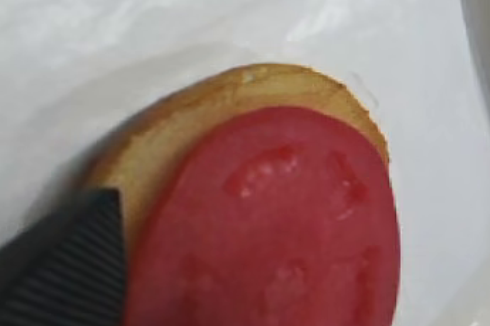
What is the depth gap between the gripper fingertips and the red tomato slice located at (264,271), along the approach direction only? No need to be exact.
It's 0.03 m.
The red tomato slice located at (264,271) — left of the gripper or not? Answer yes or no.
Yes
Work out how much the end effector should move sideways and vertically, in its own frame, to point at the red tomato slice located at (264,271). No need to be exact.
Move the gripper 0.01 m to the left and 0.03 m down.
